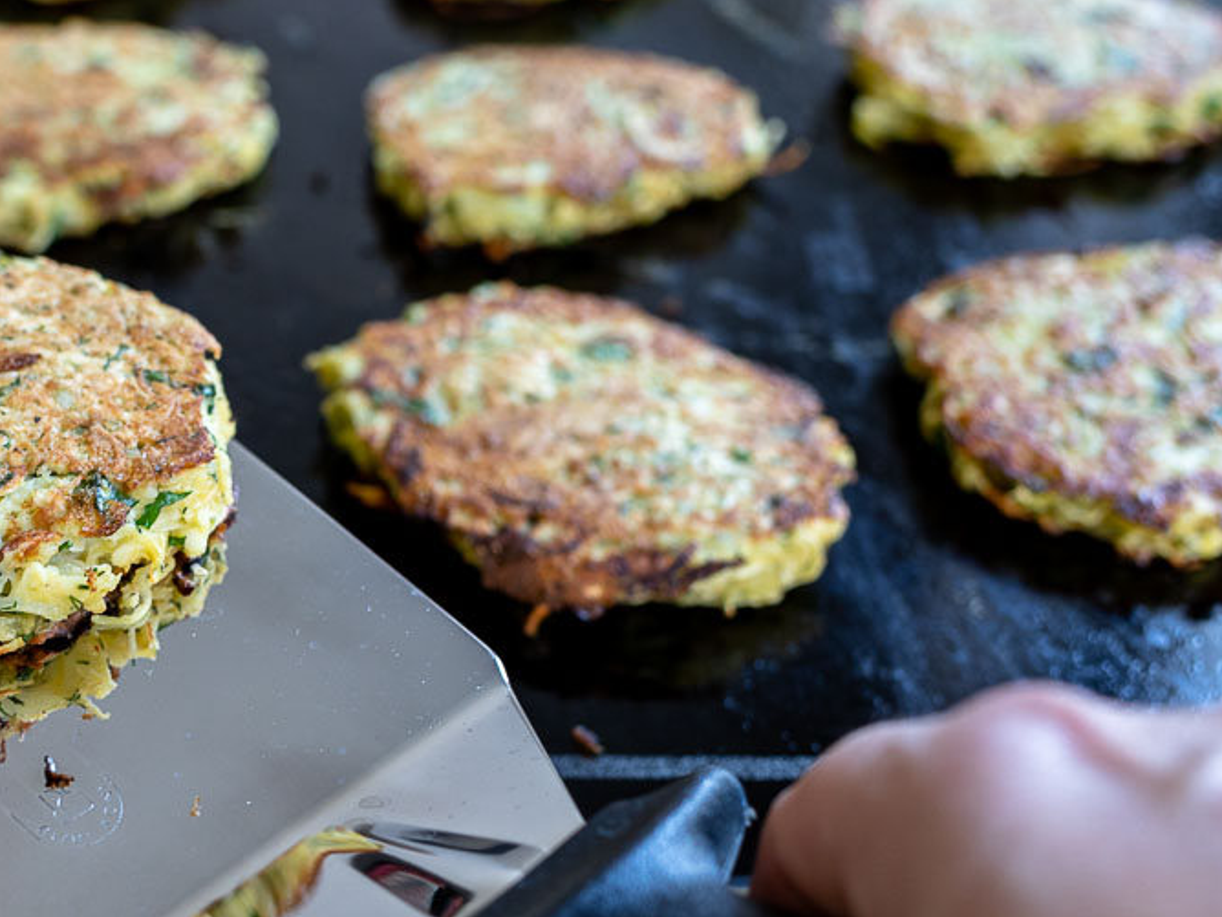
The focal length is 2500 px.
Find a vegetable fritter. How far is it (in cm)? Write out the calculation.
Position in the image: (589, 451)
Edges: (310, 363), (844, 524)
Size in the image = √((844 − 310)² + (524 − 363)²) = 558 px
Actual size ≈ 9.3 cm
Depth = focal length × actual size ÷ size in the image = 2500 × 9.3 ÷ 558 = 41.7 cm
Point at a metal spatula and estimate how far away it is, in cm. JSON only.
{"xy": [421, 826], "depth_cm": 30.9}
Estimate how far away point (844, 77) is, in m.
0.53
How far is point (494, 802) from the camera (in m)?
0.31
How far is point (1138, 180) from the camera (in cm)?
50.2
